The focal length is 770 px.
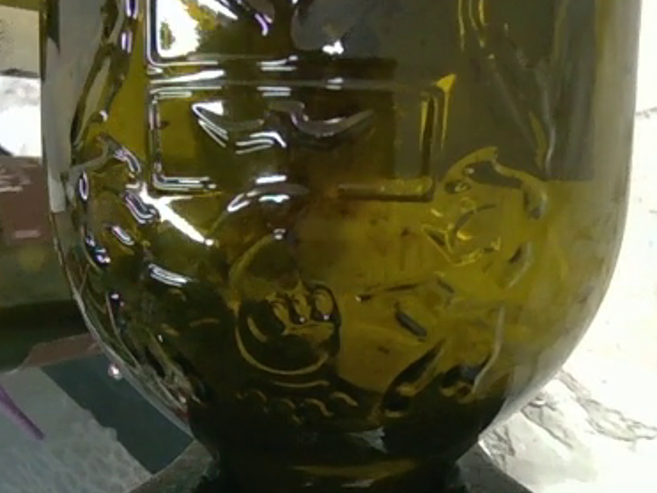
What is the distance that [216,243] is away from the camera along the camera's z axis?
92 millimetres

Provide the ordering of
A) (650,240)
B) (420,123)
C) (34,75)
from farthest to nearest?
(34,75) → (650,240) → (420,123)

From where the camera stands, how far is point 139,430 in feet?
1.609

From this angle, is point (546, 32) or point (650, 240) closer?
point (546, 32)

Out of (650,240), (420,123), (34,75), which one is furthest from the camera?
(34,75)

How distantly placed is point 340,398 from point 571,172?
0.041 metres

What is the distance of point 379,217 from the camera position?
0.091 meters

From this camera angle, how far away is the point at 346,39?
8.8cm

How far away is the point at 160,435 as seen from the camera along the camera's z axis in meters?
0.477

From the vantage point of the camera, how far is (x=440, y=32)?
0.291ft

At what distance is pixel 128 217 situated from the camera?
9.7cm

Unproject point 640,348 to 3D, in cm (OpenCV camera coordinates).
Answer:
(12.1, 3.9, 28.8)

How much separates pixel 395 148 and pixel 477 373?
3.1 cm

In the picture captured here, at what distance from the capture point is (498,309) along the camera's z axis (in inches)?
3.79

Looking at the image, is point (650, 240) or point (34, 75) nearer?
point (650, 240)

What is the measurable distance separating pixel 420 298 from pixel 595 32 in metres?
0.041

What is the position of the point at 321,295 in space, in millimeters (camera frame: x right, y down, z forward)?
(-1, 6, 92)

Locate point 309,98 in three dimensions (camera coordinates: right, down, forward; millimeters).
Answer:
(-2, -16, 89)

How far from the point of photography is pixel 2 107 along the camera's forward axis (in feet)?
1.832

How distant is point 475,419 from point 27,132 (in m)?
0.503

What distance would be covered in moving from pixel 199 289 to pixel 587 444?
0.255 metres

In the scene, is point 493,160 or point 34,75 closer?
point 493,160
